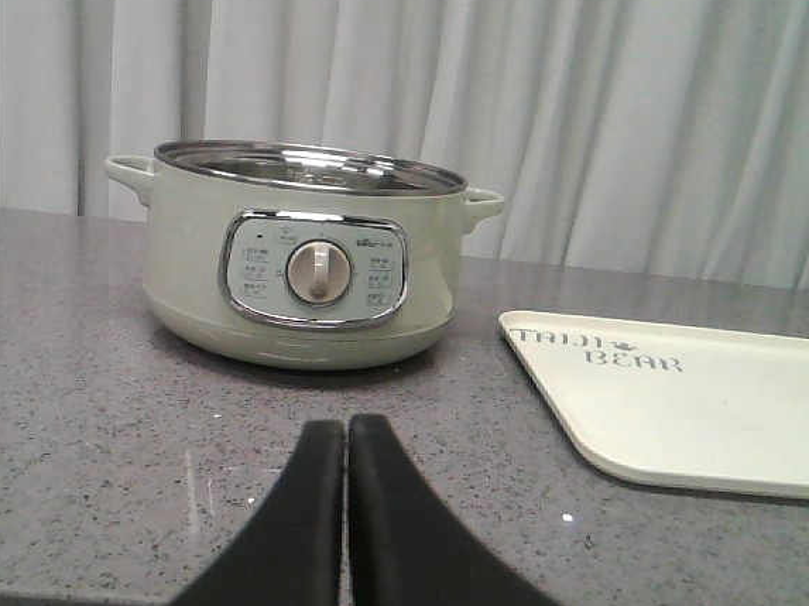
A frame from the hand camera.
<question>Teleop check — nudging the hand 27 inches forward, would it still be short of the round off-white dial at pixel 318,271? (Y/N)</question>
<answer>N</answer>
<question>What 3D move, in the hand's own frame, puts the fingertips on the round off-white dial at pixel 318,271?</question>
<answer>left by 0.3 inches, then down by 2.9 inches, then forward by 11.5 inches</answer>
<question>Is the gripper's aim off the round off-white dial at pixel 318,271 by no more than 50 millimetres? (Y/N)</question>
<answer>N</answer>
